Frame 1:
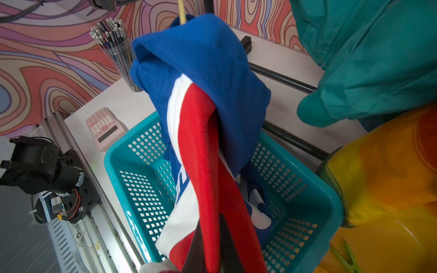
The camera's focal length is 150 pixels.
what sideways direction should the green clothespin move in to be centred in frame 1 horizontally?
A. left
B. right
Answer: A.
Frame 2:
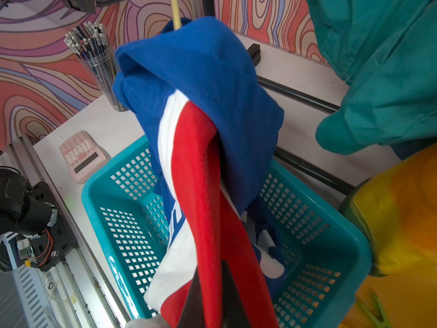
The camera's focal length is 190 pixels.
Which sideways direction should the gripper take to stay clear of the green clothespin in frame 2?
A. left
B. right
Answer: A.
